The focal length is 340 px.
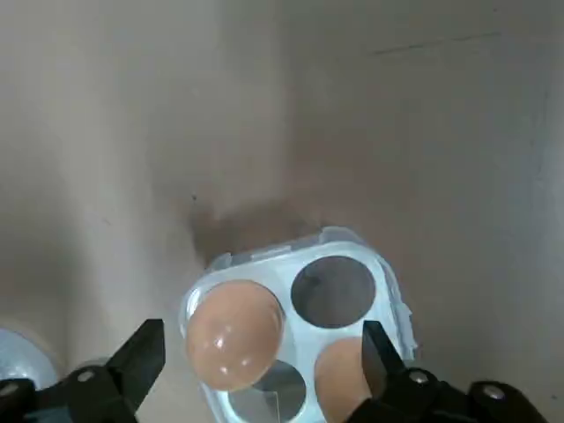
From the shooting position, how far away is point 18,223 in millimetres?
190

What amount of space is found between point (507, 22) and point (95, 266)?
25.0cm

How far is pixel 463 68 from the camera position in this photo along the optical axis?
0.552 ft

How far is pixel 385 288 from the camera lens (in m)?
0.17

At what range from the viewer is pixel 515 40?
165 mm

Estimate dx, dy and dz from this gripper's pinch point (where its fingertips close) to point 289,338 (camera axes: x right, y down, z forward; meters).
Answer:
(0.011, 0.013, 0.022)

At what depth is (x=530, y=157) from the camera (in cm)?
17.8

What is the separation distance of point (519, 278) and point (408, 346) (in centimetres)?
7.9

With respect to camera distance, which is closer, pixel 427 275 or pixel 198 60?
pixel 198 60

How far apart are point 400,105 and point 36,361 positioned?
0.25m

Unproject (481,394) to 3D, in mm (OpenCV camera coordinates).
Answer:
(52, 47, 90)

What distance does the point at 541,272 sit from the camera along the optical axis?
0.19 m

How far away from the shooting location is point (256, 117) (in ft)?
0.57

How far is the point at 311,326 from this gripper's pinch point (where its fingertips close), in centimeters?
3.0

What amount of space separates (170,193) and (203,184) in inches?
0.74

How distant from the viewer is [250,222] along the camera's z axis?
188mm

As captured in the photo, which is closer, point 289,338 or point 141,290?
point 289,338

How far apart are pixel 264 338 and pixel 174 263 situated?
0.252 feet

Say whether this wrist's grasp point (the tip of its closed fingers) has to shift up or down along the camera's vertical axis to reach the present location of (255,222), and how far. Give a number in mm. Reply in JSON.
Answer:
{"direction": "up", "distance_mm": 47}

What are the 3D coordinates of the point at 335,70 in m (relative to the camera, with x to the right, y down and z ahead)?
(0.026, -0.072, 0.169)

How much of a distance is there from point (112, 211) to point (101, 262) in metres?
0.03

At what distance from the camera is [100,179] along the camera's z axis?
18.4 cm

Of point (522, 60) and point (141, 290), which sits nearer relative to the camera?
point (522, 60)

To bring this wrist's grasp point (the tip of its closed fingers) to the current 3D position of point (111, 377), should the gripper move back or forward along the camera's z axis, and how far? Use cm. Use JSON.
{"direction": "back", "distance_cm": 5.5}

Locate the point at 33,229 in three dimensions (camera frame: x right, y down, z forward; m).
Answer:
(-0.141, 0.007, 0.191)
